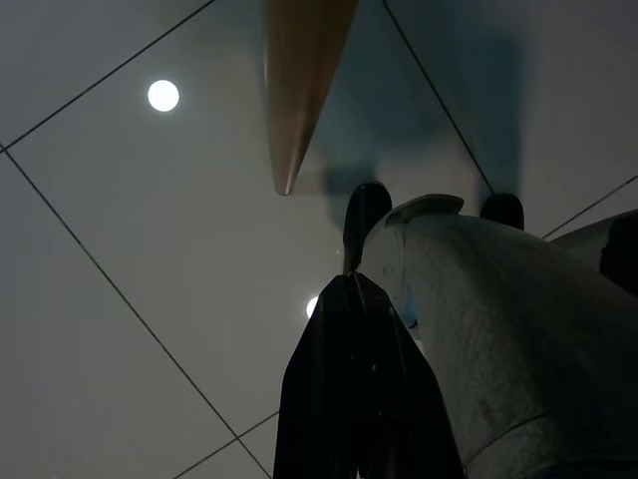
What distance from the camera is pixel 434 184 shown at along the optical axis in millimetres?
609

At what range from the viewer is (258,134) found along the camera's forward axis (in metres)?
0.58

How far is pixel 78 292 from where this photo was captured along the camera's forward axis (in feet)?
2.09

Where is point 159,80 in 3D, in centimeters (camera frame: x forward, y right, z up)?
(57.0, -23.2, 22.3)

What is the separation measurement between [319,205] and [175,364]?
0.35 meters

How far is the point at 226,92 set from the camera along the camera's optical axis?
0.57 meters

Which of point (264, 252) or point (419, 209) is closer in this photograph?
point (419, 209)

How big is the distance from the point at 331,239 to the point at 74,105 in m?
0.42

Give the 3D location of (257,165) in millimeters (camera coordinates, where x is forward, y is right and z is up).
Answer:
(592, -96, 107)

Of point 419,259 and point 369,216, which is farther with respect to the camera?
point 369,216

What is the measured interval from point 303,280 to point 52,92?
0.45 m

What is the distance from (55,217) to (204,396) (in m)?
0.37

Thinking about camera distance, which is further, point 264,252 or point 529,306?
point 264,252

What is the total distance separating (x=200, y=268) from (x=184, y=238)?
54 millimetres

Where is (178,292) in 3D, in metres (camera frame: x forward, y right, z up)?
(0.638, -0.227, -0.085)

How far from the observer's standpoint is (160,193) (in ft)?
1.98

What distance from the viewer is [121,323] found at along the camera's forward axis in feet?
2.12

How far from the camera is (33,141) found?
58.6cm

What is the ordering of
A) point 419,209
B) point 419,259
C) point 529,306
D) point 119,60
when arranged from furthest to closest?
point 119,60, point 419,209, point 419,259, point 529,306

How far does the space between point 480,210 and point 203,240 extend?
1.399ft

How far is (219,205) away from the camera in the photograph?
0.61 m

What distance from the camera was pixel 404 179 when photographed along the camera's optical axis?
0.60 m

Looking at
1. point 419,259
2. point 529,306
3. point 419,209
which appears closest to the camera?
point 529,306
